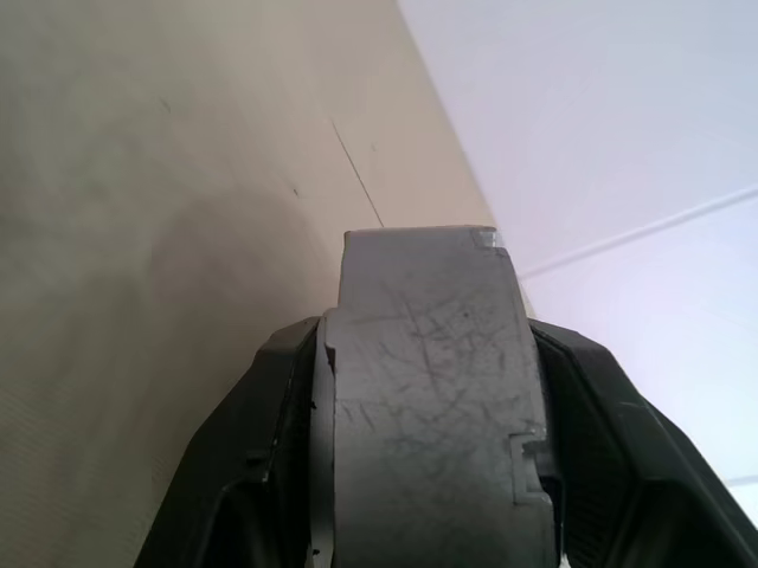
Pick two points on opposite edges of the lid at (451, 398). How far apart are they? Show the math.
True size ~ 3.0 cm
Edge pixels: (334, 404), (543, 394)
Size in pixels = sqrt((543 - 334)**2 + (404 - 394)**2) = 209 px
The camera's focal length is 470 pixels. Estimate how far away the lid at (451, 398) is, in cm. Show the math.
Depth = focal length * true size / size in pixels = 470 * 3.0 / 209 = 6.7 cm
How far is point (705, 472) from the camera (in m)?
0.058
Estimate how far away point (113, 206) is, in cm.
10.5
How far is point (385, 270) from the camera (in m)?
0.083
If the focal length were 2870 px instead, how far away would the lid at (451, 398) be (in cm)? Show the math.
Depth = focal length * true size / size in pixels = 2870 * 3.0 / 209 = 41.2 cm
